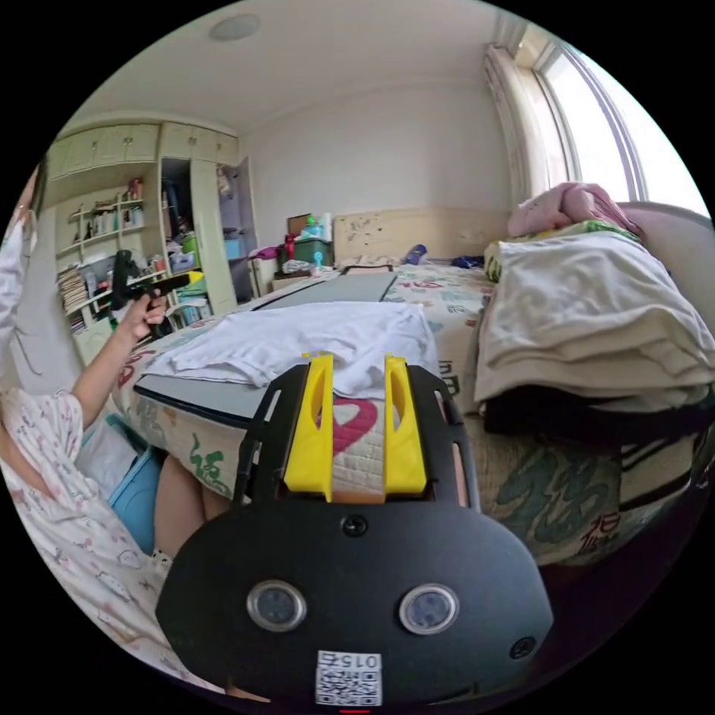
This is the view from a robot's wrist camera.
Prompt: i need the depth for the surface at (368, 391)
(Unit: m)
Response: 0.374 meters

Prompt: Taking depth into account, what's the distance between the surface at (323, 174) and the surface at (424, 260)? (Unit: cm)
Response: 216.1 centimeters

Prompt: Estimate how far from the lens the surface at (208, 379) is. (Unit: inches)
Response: 16.5 inches

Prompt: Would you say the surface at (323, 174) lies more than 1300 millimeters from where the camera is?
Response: yes

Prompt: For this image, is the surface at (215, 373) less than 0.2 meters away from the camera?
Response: no

